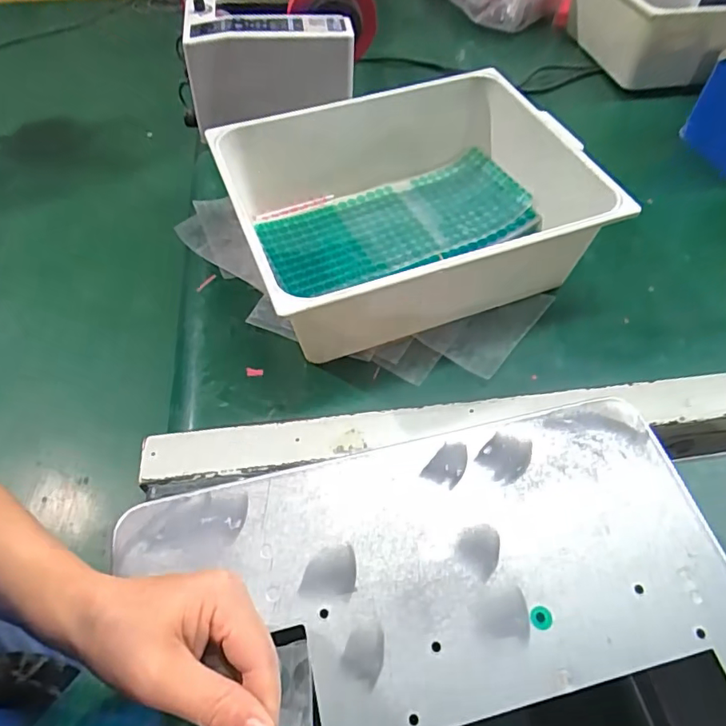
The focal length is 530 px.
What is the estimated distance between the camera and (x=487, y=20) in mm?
976

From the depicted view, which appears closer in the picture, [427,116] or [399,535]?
[399,535]

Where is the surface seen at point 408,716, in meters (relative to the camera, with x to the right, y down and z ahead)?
(0.023, 0.177, 0.264)

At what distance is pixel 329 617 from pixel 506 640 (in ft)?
0.316

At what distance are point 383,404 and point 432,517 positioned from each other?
195 millimetres

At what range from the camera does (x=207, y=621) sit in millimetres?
226

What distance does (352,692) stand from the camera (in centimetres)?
26.9

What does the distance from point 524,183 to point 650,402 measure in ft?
0.978

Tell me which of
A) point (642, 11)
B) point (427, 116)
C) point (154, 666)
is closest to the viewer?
point (154, 666)

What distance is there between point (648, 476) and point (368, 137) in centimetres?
49.1

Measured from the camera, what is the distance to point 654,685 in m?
0.370

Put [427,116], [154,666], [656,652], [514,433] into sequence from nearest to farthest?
[154,666] < [656,652] < [514,433] < [427,116]

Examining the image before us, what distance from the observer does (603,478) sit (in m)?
0.333

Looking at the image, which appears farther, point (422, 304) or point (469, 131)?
point (469, 131)

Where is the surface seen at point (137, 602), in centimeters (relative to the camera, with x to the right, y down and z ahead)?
(-9.8, 10.5, 23.0)

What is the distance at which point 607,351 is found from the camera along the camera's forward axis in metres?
0.545

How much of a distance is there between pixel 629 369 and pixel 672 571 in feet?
0.879

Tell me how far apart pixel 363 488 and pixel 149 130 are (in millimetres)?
2026

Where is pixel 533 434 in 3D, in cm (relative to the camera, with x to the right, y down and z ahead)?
(11.2, 4.7, 34.6)

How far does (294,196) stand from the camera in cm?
65.7

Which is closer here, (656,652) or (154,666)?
(154,666)

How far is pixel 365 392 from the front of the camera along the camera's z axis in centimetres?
51.8

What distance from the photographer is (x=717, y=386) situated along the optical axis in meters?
0.517
